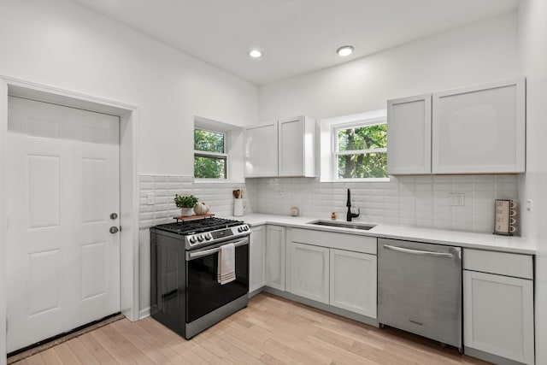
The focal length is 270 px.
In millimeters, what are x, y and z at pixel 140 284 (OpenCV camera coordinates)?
(-1334, 1021, 2682)

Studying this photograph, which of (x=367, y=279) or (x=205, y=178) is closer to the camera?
(x=367, y=279)

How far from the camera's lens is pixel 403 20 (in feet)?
8.19

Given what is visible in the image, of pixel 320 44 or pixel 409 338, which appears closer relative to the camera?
pixel 409 338

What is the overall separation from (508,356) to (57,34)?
4.21 meters

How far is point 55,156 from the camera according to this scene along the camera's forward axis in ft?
7.62

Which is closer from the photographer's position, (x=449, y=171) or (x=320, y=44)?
(x=449, y=171)

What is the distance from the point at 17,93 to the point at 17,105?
3.9 inches

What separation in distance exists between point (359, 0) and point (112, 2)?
207 cm

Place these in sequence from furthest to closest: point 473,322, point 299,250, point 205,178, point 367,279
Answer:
point 205,178 > point 299,250 > point 367,279 > point 473,322

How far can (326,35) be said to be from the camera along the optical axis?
2.75 m

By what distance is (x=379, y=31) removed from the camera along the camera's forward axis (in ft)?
8.72

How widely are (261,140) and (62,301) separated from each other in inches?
108

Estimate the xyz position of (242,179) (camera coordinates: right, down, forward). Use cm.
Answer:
(-46, -4, 397)

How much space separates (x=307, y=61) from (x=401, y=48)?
3.49 feet

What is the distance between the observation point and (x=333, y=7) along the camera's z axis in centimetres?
232

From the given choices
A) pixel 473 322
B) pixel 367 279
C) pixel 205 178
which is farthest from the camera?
pixel 205 178

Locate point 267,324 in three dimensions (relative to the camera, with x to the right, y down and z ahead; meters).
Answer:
(-0.06, 1.37, 2.58)

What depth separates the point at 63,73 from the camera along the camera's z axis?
219 centimetres

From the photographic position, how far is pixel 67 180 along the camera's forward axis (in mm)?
2387

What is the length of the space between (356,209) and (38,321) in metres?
3.23

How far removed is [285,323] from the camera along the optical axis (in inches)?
102

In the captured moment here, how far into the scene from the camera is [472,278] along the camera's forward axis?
2.05 metres
